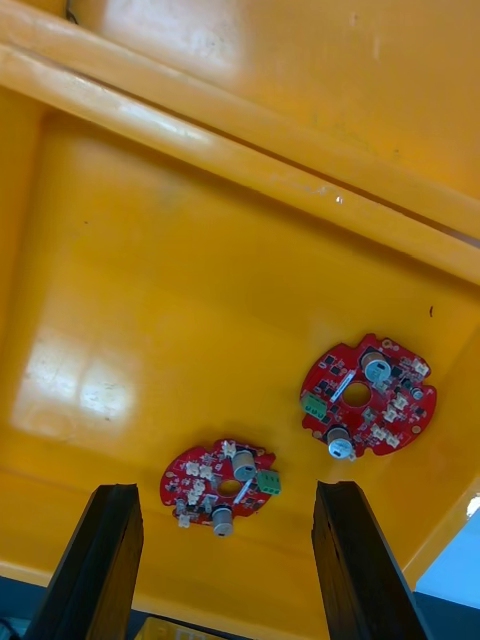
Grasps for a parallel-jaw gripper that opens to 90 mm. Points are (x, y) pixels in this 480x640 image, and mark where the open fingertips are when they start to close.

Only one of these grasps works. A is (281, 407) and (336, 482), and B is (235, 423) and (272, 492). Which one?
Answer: B

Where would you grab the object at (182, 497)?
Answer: [[230, 417], [276, 498]]

